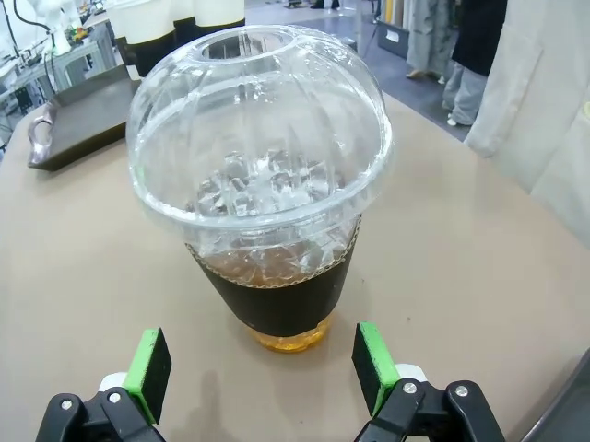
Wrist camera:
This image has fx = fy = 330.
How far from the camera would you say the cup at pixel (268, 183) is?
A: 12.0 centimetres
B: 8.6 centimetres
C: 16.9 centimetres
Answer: B: 8.6 centimetres
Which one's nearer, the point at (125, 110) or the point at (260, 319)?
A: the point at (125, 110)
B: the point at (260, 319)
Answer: B: the point at (260, 319)
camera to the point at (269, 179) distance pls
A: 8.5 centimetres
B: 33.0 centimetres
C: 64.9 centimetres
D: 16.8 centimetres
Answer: A: 8.5 centimetres
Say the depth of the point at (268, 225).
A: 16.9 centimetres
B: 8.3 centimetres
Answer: B: 8.3 centimetres
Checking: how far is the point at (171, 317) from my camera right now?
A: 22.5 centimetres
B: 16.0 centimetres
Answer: A: 22.5 centimetres
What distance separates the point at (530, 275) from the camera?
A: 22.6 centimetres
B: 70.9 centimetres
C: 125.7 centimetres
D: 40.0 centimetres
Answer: A: 22.6 centimetres
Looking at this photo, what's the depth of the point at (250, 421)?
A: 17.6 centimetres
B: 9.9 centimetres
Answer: A: 17.6 centimetres
